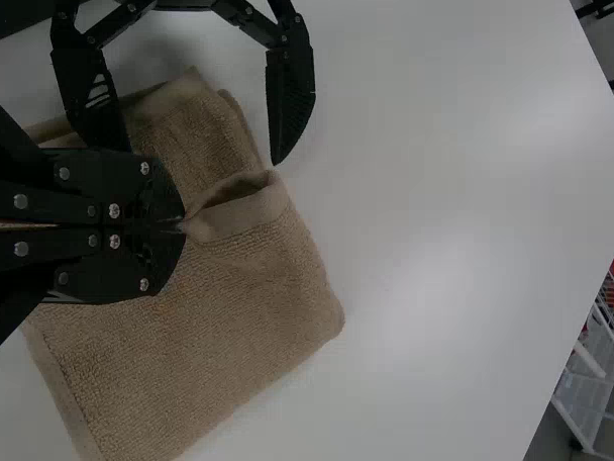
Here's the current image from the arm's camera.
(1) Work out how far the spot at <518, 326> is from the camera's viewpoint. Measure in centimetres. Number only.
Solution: 46.5
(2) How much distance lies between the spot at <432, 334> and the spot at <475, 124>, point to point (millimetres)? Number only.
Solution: 248
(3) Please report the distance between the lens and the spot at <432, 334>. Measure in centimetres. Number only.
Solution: 40.1
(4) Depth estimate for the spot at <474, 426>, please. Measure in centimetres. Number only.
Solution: 41.5
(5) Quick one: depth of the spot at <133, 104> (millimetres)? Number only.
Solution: 278
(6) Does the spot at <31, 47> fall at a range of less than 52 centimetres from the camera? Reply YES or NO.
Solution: YES.
